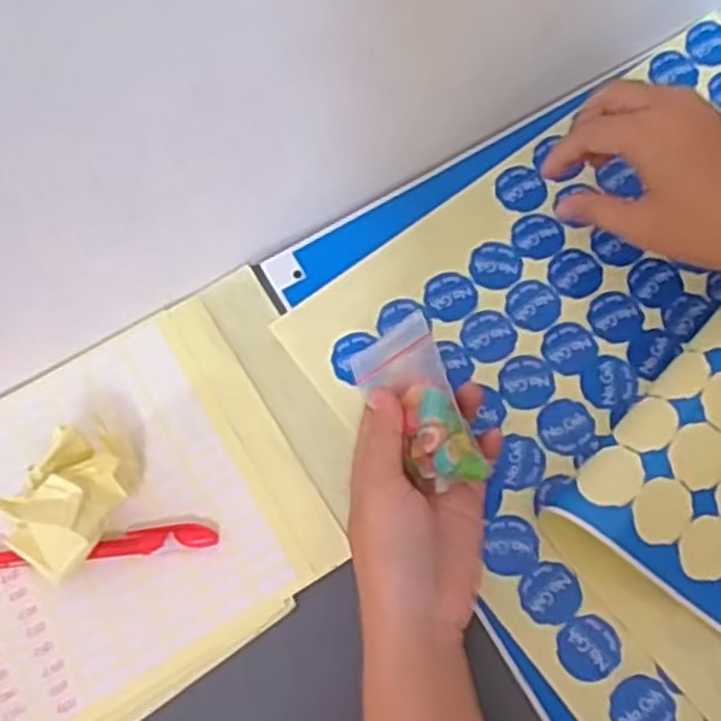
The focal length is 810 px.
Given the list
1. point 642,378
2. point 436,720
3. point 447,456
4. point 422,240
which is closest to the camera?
point 436,720

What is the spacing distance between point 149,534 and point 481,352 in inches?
7.45

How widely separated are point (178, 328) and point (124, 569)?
12.9cm

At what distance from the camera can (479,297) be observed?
0.433m

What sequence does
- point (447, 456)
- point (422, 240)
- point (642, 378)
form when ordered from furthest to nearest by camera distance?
point (422, 240), point (642, 378), point (447, 456)

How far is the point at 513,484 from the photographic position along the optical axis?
39.4 centimetres

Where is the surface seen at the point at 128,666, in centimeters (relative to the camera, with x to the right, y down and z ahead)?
(-10.9, 14.6, 38.6)

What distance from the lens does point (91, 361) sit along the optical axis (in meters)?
0.440

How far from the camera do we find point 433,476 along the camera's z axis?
0.354 metres

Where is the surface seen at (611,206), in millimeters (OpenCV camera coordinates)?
(120, -73, 383)

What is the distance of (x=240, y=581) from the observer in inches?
15.45

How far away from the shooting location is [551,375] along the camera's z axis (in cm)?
41.0

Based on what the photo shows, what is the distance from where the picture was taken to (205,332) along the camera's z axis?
0.443 m

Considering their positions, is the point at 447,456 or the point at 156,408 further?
the point at 156,408

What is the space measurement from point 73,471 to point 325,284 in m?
0.160

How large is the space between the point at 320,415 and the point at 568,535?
138 mm

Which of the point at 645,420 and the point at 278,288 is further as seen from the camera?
the point at 278,288

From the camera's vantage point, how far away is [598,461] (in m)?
0.357

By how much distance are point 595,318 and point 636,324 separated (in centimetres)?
2.2

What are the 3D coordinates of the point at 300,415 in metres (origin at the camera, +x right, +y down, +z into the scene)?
(-0.030, 0.029, 0.420)

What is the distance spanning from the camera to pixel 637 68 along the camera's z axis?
0.473m

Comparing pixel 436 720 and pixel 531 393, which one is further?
pixel 531 393

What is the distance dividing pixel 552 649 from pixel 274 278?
0.238 m
